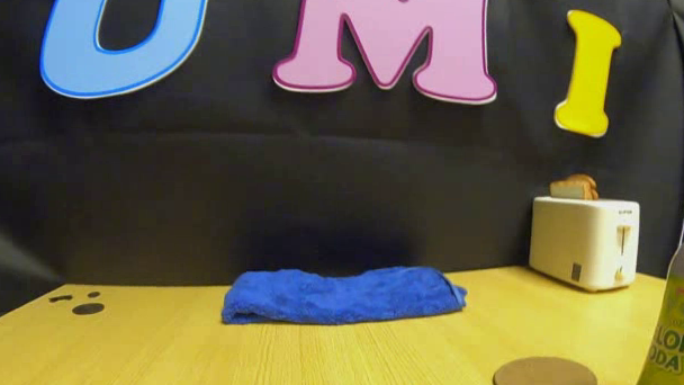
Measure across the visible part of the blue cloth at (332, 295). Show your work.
Real size ≈ 32.1 cm
Edges: (225, 299), (465, 292)
Size in pixels = √((465 - 225)² + (299 - 292)²) = 240 px
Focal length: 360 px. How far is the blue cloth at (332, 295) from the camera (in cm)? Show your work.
Distance from the camera = focal length × real size / size in pixels = 360 × 32.1 / 240 = 48.1 cm
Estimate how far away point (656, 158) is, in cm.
61.3
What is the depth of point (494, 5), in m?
0.48
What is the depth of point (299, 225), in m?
0.55
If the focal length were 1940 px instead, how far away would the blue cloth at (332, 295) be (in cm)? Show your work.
Distance from the camera = focal length × real size / size in pixels = 1940 × 32.1 / 240 = 259.5 cm
